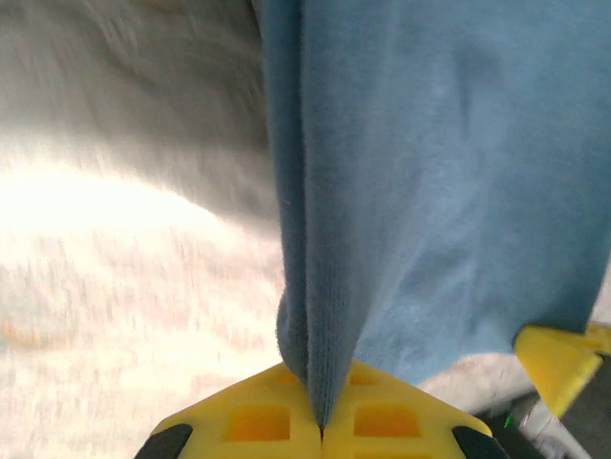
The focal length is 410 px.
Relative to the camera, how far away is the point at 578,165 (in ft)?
0.608

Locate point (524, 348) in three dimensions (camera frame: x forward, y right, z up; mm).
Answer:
(198, 109, -59)

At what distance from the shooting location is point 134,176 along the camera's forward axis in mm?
117

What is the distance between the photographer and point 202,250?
0.144 meters

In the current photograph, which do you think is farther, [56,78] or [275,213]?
[275,213]

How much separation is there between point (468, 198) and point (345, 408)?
0.138 m

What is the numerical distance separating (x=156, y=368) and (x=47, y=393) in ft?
0.122

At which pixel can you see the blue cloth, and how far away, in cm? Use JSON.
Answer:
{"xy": [445, 168], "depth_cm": 16.5}

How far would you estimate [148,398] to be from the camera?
0.173m

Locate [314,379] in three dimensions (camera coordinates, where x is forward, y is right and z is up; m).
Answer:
(0.070, 0.002, -0.026)

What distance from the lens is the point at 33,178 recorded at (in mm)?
105

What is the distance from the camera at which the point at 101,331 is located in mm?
142

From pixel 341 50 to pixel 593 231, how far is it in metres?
0.169

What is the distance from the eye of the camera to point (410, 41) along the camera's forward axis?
0.127 metres

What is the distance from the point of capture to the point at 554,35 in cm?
15.5

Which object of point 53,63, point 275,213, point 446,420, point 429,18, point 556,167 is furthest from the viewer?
point 556,167

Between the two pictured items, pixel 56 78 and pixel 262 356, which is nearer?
pixel 56 78

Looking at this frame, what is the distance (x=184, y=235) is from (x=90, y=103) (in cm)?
5.0
